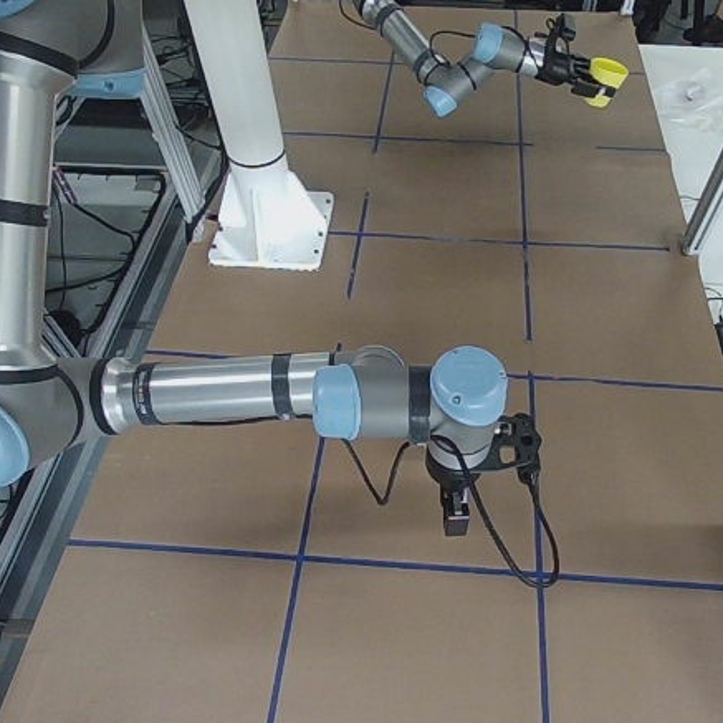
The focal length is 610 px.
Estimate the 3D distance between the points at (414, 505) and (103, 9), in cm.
81.0
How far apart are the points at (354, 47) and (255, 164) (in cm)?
99.2
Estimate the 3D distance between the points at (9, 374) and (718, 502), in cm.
107.1
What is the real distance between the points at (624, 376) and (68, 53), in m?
1.047
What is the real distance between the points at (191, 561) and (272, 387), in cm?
46.2
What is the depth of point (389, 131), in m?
1.723
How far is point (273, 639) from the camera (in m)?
0.950
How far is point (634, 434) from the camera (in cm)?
116.1
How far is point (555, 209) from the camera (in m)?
1.538
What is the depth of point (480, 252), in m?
1.449
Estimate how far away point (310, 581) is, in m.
1.001
